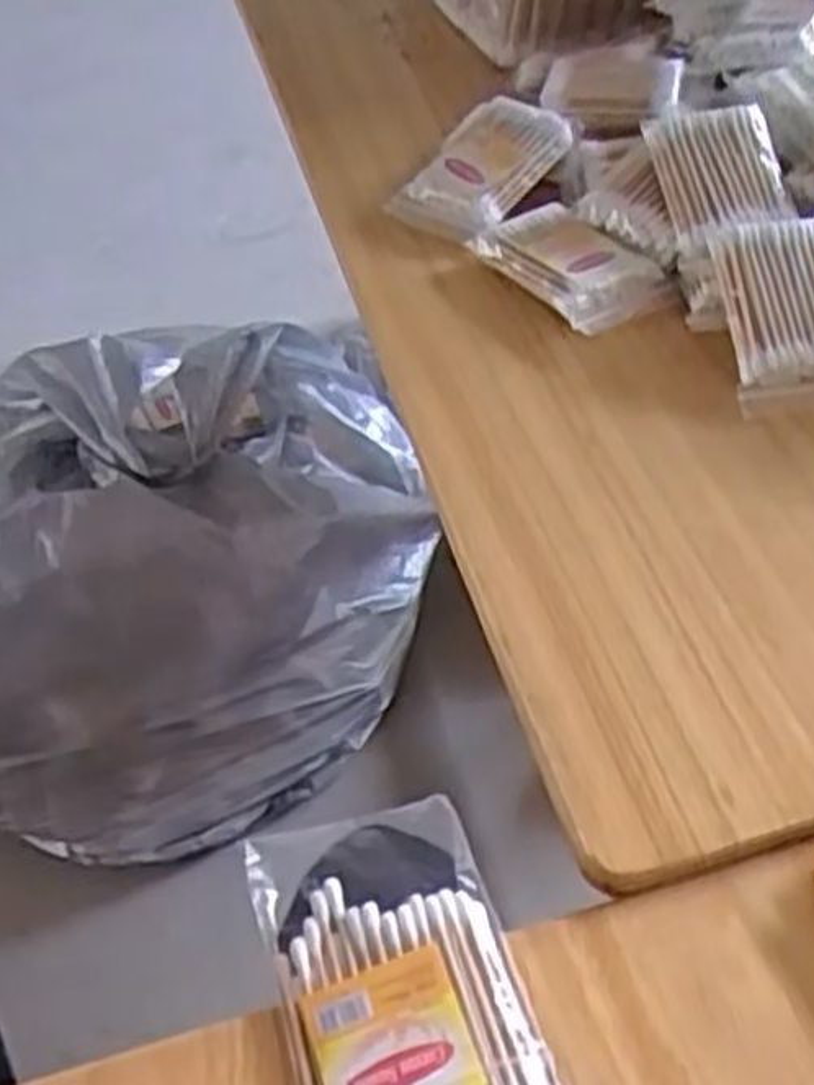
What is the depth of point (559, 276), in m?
0.532
